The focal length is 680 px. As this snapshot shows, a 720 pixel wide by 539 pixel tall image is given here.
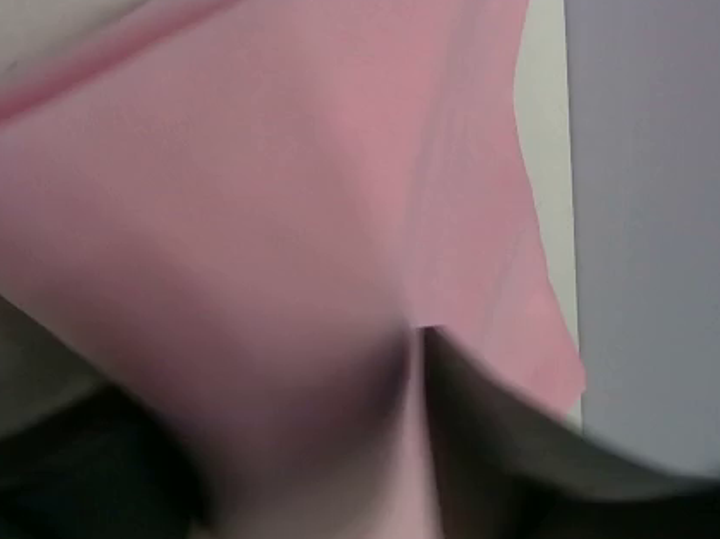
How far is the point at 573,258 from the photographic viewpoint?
1.359 ft

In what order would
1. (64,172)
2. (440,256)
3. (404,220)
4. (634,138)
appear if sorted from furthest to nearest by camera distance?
(634,138) > (440,256) > (404,220) > (64,172)

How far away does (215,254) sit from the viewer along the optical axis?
0.118 metres

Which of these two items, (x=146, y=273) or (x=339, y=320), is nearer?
(x=146, y=273)

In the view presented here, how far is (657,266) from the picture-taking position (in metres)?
0.381

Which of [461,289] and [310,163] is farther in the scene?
[461,289]

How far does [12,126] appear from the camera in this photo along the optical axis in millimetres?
95

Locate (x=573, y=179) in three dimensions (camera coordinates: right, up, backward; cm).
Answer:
(11.7, 5.0, -37.2)

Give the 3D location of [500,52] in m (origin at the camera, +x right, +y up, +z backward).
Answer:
(0.047, 0.073, -0.227)

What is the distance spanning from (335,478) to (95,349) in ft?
0.192

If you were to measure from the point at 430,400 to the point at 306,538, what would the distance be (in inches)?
1.79

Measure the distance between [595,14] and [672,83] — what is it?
0.046m

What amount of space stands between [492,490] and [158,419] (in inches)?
1.98

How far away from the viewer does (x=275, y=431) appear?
0.131 meters

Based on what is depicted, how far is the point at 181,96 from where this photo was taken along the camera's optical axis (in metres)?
0.112

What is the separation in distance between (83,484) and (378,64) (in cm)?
11.4

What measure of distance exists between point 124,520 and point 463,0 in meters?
0.160

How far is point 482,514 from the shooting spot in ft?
0.267

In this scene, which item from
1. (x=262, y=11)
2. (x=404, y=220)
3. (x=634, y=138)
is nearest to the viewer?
(x=262, y=11)

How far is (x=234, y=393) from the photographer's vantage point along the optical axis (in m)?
0.123

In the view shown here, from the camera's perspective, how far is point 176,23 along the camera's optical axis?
0.115 metres

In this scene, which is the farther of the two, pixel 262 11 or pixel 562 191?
pixel 562 191

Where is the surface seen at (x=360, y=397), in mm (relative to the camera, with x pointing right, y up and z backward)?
(0, -27, -144)
